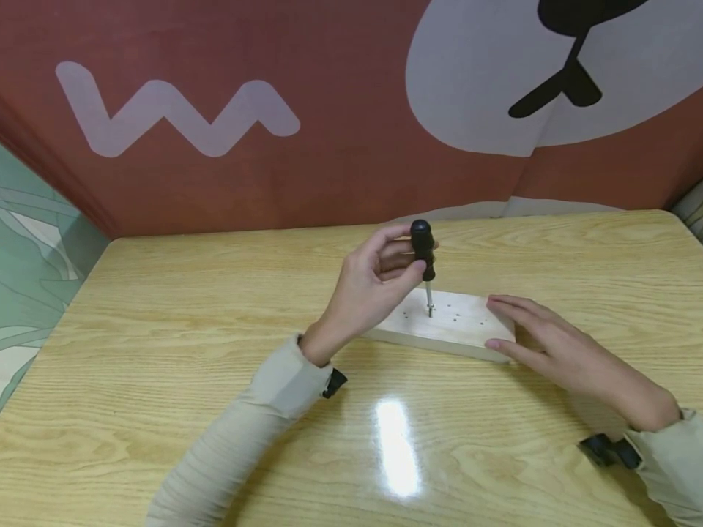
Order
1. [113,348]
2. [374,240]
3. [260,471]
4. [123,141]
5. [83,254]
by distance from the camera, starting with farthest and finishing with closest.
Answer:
[83,254] > [113,348] > [123,141] > [260,471] > [374,240]

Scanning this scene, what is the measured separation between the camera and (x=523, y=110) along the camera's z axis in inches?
16.46

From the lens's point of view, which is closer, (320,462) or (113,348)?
(320,462)

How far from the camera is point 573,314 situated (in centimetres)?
48.1

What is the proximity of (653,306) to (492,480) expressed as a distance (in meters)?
0.327

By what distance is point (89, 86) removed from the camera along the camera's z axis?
14.81 inches

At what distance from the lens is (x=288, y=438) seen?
0.404m

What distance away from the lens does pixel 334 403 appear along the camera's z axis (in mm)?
429

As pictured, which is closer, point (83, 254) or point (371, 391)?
point (371, 391)

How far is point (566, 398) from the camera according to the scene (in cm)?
41.6

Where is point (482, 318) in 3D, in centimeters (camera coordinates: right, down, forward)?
(16.3, 7.7, 44.9)

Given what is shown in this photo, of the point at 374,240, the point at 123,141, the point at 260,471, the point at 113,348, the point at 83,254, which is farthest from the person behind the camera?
the point at 83,254

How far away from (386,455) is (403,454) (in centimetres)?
1.9

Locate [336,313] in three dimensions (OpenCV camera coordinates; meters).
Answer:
(-0.014, 0.053, 0.328)

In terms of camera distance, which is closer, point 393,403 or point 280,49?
point 280,49

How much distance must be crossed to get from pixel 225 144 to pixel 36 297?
15.89 inches

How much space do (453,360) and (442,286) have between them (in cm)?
12.3

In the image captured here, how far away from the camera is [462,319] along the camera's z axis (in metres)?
0.451

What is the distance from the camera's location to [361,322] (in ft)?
1.048

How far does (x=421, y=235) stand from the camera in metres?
0.326

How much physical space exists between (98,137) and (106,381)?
0.379 meters

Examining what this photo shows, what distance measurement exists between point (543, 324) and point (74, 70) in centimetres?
59.5

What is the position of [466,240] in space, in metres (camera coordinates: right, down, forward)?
(0.186, -0.041, 0.584)
